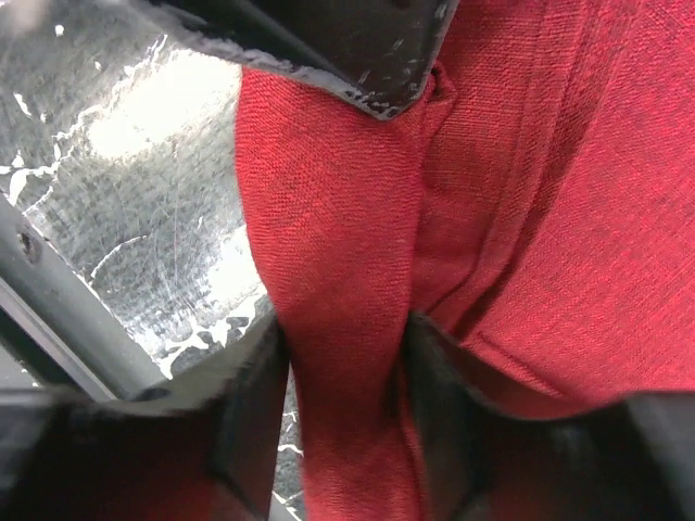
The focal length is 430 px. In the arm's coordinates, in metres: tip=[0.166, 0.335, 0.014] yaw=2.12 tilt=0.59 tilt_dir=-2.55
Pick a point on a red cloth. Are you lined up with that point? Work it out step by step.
Red cloth: pixel (519, 211)
Spot straight below the gripper: (346, 320)
Gap right in the picture: about 0.055 m
Gap up in the picture: about 0.039 m
Picture right, in the arm's axes = (cos(yaw), sin(yaw)) = (cos(2.12), sin(2.12)) = (-0.522, 0.853)
Picture up, in the arm's axes = (-sin(yaw), cos(yaw)) = (-0.853, -0.522)
Move = gap right * picture right + gap up * picture up = 0.055 * (-0.522, 0.853) + 0.039 * (-0.853, -0.522) = (-0.062, 0.027) m
Goal = tip + move = (0.166, 0.335) + (-0.062, 0.027) = (0.104, 0.362) m
Distance to move = sqrt((-0.062)^2 + 0.027^2) = 0.068 m
Lined up (within 0.02 m)? 0.068 >= 0.02, so no
